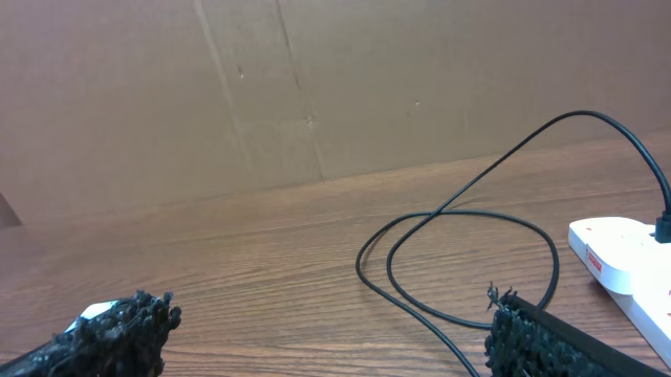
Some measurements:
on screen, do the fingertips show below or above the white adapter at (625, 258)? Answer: below
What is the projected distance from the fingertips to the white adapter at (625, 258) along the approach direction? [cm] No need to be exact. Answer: 15
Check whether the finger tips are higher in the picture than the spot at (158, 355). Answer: yes
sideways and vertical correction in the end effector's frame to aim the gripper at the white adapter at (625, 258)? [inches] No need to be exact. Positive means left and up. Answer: (-9, -4)
